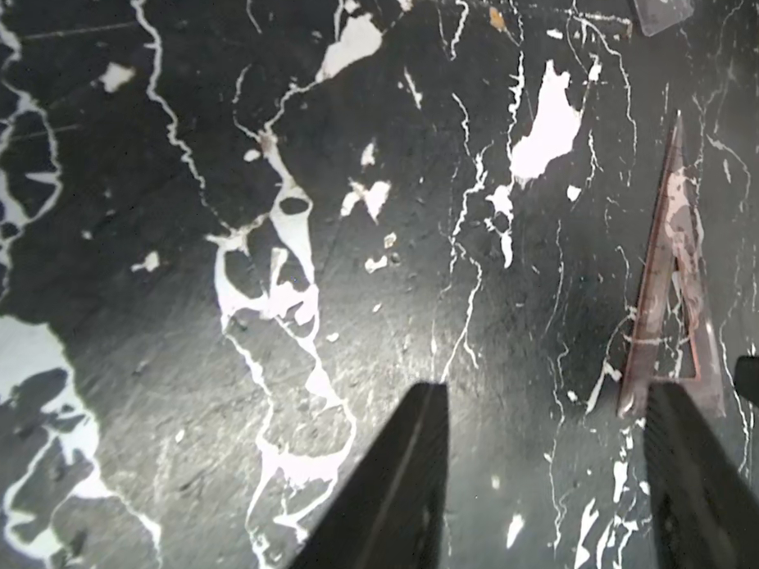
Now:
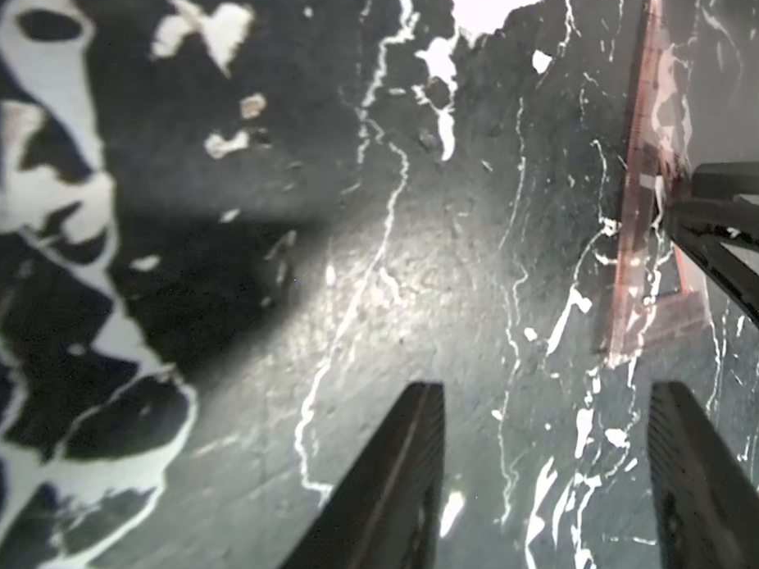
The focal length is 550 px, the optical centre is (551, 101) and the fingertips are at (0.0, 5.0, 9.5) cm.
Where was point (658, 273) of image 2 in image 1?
[680, 351]
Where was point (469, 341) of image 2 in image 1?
[525, 399]
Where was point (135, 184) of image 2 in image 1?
[329, 290]
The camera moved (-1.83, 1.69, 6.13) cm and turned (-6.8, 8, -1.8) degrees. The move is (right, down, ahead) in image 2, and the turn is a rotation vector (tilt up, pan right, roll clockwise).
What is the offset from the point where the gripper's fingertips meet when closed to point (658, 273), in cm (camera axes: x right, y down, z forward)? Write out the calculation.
Same point in image 1: (680, 351)
Lens distortion: small
Without the rotation = (680, 351) rotated by (6.8, -8, 1.8) degrees = (591, 274)
Parallax in x = 591 − 658 = -67 px
Pixels from centre = 591 − 551 = 40 px
Depth = (focal length × move right − pixels from centre × move ahead) ÷ parallax = (550 × (-1.83) − 40 × 6.13) ÷ (-67) = (-1006.5 − 245.2) ÷ (-67) = -1251.7 ÷ (-67) = 18.7 cm
Right of the camera ≈ 3.7 cm
Down from the camera ≈ 5.5 cm
From the fingertips = (right, down, depth) − fingertips = (3.7, 5.5, 18.7) − (0.0, 5.0, 9.5) = (3.7, 0.5, 9.2) cm
Is that point where the fingertips would close? no
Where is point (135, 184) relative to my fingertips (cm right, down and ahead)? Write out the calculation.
Same point in image 1: (329, 290)
Lens distortion: small
Without the rotation = (329, 290) rotated by (6.8, -8, 1.8) degrees = (238, 221)
Parallax in x = 238 − 135 = 103 px
Pixels from centre = 238 − 551 = -313 px
Depth = (focal length × move right − pixels from centre × move ahead) ÷ parallax = (550 × (-1.83) − (-313) × 6.13) ÷ 103 = (-1006.5 − (-1918.69)) ÷ 103 = 912.19 ÷ 103 = 8.9 cm
Right of the camera = (x − centre x) × depth ÷ focal length = (135 − 551) × 8.9 ÷ 550 = -6.7 cm
Down from the camera = (y − centre y) × depth ÷ focal length = (184 − 101) × 8.9 ÷ 550 = 1.3 cm
From the fingertips = (right, down, depth) − fingertips = (-6.7, 1.3, 8.9) − (0.0, 5.0, 9.5) = (-6.7, -3.7, -0.6) cm
Is that point where the fingertips would close? no
